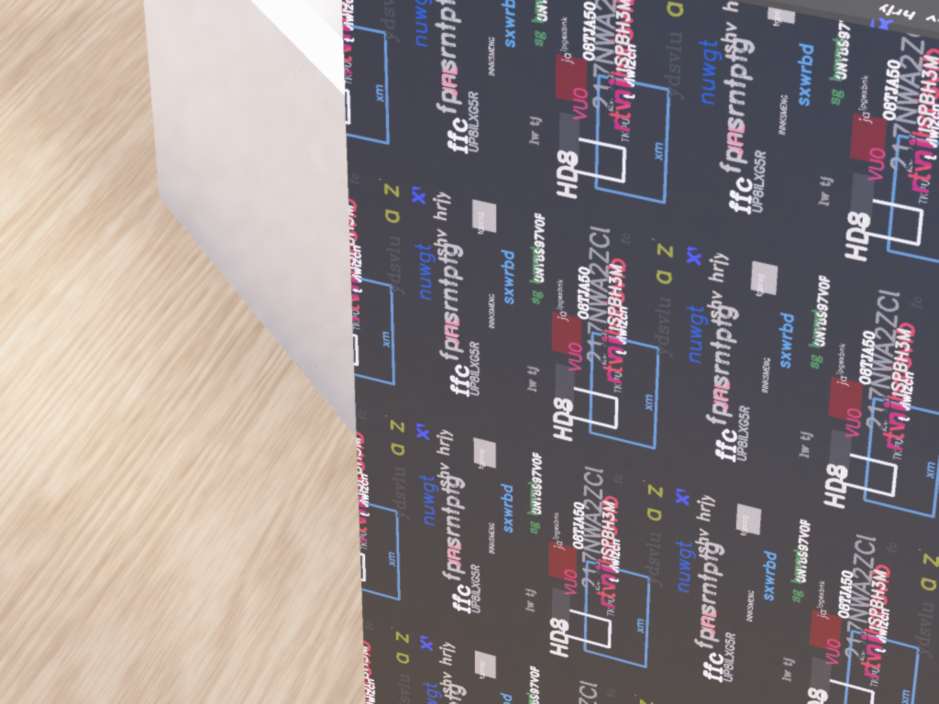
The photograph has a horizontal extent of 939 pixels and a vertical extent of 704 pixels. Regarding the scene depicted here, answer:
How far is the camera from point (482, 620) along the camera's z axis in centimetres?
53.5

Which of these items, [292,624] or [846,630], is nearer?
[846,630]

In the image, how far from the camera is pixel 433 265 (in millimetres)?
494

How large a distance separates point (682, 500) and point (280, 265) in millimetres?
395

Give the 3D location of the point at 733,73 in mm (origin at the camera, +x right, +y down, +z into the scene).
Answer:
(42, -45, 449)

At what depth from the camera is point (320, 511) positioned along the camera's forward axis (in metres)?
0.826

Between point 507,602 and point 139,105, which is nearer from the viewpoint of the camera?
point 507,602

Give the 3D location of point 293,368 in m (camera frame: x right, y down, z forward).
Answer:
(-0.056, 0.005, 0.888)

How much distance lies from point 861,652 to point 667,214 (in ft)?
0.302

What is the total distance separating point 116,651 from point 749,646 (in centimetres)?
30.3

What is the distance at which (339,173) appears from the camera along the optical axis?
2.655 ft

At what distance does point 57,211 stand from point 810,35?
0.565 meters

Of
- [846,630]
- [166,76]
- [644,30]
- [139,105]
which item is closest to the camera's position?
[644,30]

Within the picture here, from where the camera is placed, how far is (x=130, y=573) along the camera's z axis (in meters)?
0.802

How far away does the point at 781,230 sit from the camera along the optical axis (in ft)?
1.511

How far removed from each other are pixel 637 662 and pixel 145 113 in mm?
543

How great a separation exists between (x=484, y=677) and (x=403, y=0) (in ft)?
0.476

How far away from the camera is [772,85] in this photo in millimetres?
447

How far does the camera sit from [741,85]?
1.473ft

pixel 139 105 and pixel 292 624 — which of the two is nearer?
pixel 292 624

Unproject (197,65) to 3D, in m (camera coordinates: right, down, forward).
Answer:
(-0.088, -0.093, 0.900)

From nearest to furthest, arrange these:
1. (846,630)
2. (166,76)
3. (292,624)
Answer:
(846,630) < (292,624) < (166,76)

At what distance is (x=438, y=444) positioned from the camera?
516 millimetres
